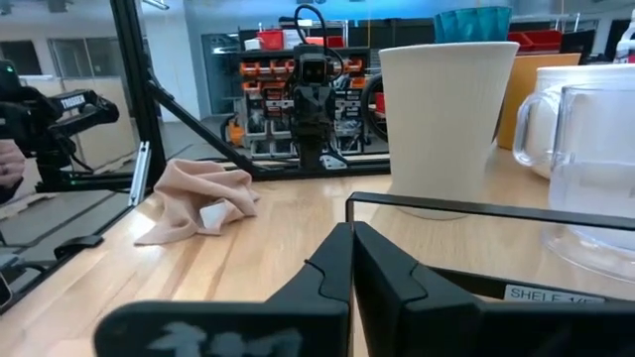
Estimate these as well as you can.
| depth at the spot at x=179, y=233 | 50.1cm |
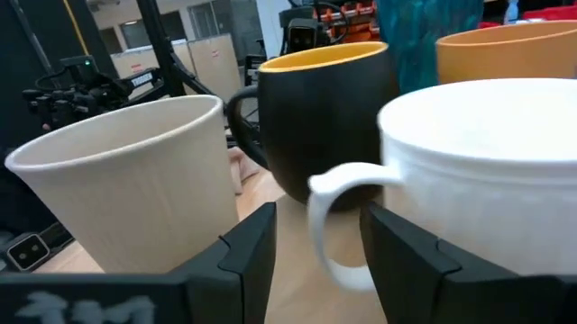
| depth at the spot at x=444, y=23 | 21.8cm |
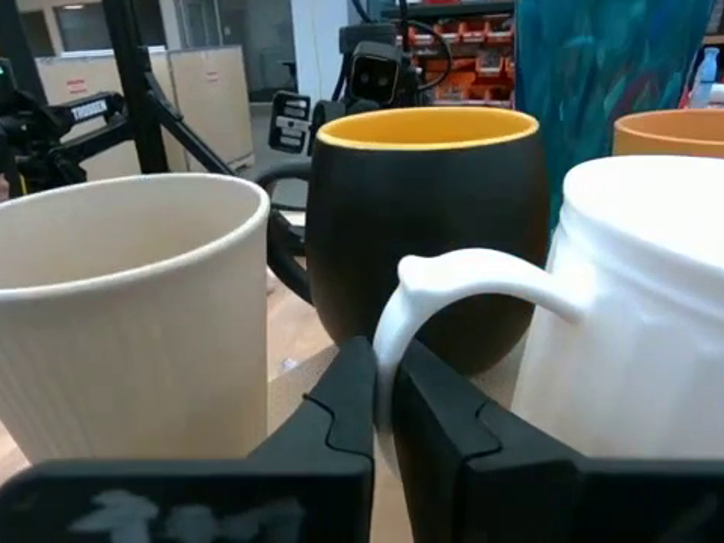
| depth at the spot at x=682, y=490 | 3.6cm |
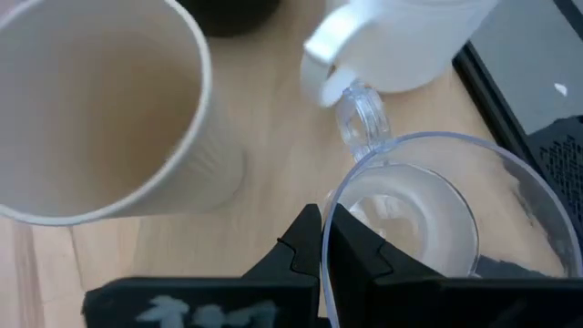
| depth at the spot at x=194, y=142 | 8.4cm |
